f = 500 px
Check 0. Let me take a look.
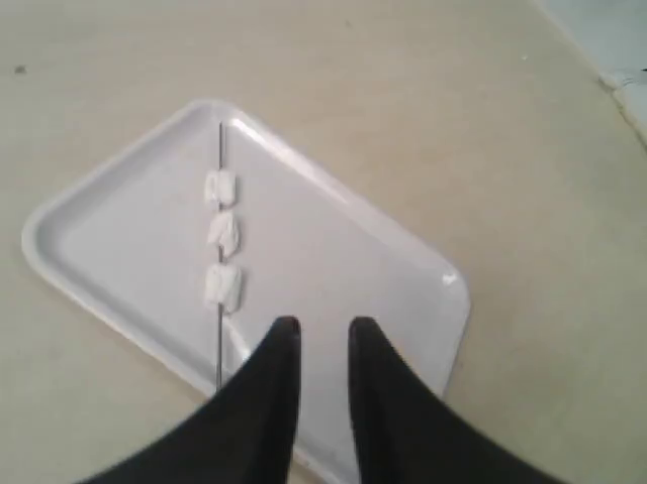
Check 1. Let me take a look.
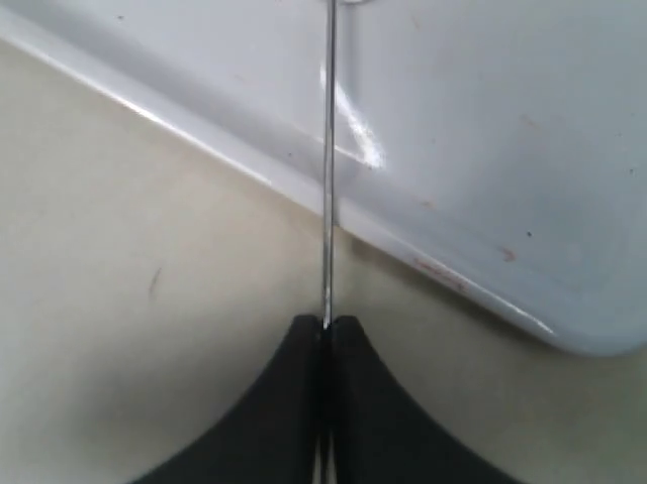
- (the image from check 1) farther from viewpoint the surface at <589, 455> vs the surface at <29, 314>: surface at <589, 455>
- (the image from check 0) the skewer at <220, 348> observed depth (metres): 0.285
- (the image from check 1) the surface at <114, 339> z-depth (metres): 0.115
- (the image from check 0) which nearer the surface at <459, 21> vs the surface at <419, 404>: surface at <419, 404>
